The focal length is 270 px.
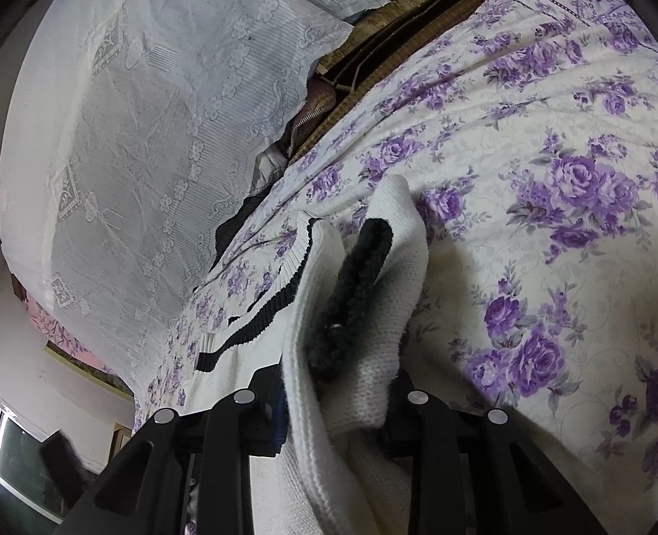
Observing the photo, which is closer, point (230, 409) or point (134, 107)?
point (230, 409)

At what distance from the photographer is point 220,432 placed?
0.060m

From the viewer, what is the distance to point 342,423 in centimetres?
7.8

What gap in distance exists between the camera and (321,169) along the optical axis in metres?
0.302

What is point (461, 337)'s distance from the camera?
0.101 m

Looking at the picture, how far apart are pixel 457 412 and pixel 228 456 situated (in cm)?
7.1

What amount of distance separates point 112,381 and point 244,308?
5.849ft

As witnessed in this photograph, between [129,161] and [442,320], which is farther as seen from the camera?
[129,161]

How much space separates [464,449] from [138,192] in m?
0.761

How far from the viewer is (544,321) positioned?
0.238 ft

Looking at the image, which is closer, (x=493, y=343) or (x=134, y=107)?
(x=493, y=343)

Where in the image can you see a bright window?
(19, 462)

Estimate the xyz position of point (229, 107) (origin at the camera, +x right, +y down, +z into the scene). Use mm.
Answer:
(-196, -316, 439)

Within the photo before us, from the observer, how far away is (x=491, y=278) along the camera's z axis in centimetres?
10.2

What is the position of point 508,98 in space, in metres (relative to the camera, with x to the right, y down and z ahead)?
(0.126, -0.122, 0.132)

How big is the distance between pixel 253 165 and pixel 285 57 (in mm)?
242

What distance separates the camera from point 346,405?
8.1cm

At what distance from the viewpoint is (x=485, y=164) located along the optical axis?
0.131 metres
